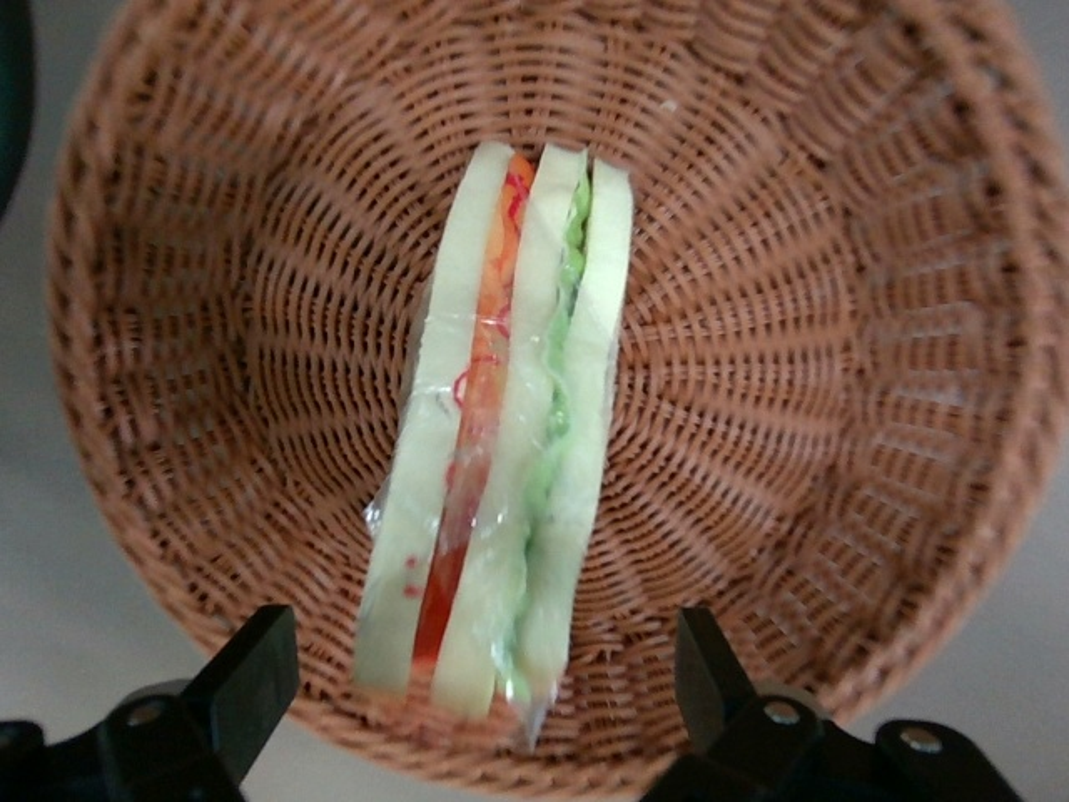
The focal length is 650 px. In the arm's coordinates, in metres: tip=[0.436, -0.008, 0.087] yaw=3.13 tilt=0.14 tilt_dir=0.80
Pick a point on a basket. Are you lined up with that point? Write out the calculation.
Basket: pixel (837, 421)
Going straight down, the gripper lands at: (490, 617)
Offset right in the picture ≈ 0.108 m
Offset up in the picture ≈ 0.030 m
Picture right, in the arm's axes = (cos(yaw), sin(yaw)) = (cos(3.13), sin(3.13)) = (-1.000, 0.012)
Picture up, in the arm's axes = (-sin(yaw), cos(yaw)) = (-0.012, -1.000)
Move = offset right * picture right + offset up * picture up = 0.108 * (-1.000, 0.012) + 0.030 * (-0.012, -1.000) = (-0.108, -0.029) m
Target = tip + move = (0.436, -0.008) + (-0.108, -0.029) = (0.328, -0.037) m
Length of the move = sqrt((-0.108)^2 + (-0.029)^2) = 0.112 m
Lined up (within 0.02 m)? 0.112 >= 0.02, so no
